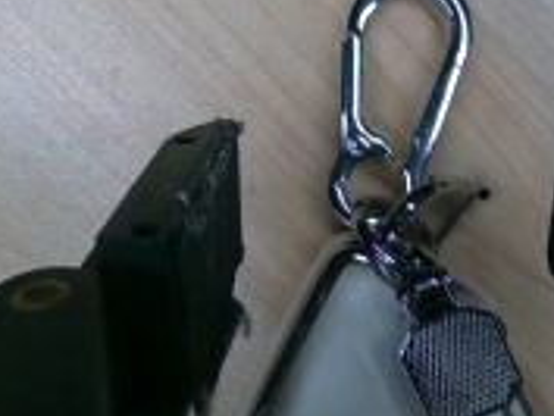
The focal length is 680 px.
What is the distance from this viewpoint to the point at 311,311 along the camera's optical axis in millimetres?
125

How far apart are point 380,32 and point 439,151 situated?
0.96 inches

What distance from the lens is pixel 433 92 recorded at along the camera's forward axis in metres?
0.120

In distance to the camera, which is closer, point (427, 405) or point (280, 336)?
point (427, 405)

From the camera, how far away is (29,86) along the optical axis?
0.424 feet

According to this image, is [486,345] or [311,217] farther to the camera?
[311,217]

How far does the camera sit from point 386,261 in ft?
0.349

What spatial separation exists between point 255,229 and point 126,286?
0.057 metres

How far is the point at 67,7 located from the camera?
12.6 centimetres

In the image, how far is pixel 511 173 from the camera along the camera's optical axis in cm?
12.2

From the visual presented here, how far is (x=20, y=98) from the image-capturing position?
130 millimetres

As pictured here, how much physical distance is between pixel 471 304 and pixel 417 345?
0.010 m

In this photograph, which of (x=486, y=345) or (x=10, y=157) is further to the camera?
(x=10, y=157)

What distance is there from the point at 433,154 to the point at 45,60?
0.074 m

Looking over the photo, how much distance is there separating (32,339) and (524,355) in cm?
9.5

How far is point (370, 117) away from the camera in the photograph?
12.3 centimetres

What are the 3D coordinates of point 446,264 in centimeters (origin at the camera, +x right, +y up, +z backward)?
(3.2, -1.0, -12.6)

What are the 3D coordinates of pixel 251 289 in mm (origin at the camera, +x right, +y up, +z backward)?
(-4, -15, -131)

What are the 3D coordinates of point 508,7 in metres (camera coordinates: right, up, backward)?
(0.042, 0.036, -0.117)

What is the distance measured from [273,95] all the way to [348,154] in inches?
0.69

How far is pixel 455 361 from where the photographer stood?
0.106 m
